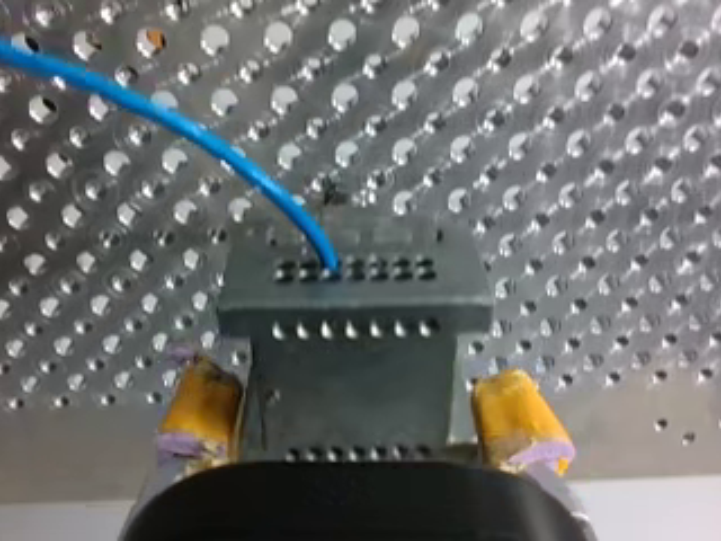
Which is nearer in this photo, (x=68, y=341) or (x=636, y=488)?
(x=68, y=341)

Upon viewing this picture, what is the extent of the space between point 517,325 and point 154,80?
0.167 m

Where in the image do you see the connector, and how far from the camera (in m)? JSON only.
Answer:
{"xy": [354, 305], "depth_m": 0.120}

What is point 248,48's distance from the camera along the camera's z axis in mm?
218

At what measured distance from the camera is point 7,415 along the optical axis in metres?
0.299

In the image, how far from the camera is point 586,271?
266 millimetres

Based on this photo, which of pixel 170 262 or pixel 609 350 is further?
pixel 609 350

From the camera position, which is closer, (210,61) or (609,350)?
(210,61)

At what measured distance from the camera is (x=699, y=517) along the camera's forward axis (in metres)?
0.353

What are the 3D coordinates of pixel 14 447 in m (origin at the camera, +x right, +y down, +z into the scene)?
(-0.159, 0.081, 0.309)

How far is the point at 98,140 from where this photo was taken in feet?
0.763

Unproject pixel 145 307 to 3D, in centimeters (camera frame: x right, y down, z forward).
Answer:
(-8.6, 1.5, 26.9)

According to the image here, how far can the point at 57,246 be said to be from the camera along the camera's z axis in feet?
0.829

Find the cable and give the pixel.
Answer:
(149, 116)

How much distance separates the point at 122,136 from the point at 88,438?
150mm

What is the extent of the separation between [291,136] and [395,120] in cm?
3.6

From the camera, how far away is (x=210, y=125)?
231mm

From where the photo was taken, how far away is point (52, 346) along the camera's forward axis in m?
0.279

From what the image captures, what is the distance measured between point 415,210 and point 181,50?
0.096 meters
